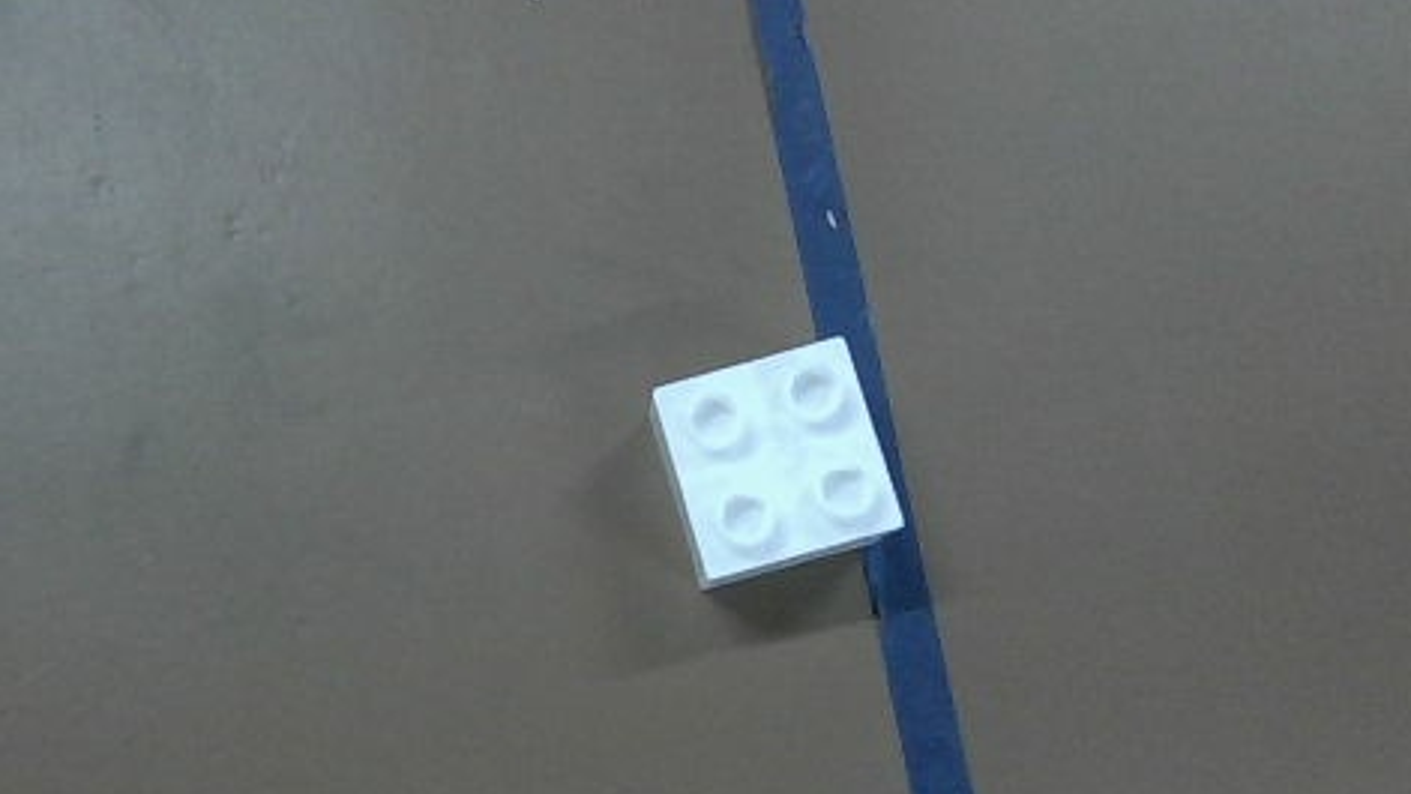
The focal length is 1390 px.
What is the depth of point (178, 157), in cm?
25.1
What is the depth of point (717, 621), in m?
0.233
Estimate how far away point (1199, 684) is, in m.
0.228
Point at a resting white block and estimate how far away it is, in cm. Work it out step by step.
Position in the image: (771, 447)
Opposite edges: (675, 491), (874, 433)
Size in pixels = √((874 − 675)² + (491 − 433)²) = 207 px
Physical size ≈ 3.2 cm
Distance = focal length × physical size / size in pixels = 1390 × 3.2 / 207 = 21.5 cm
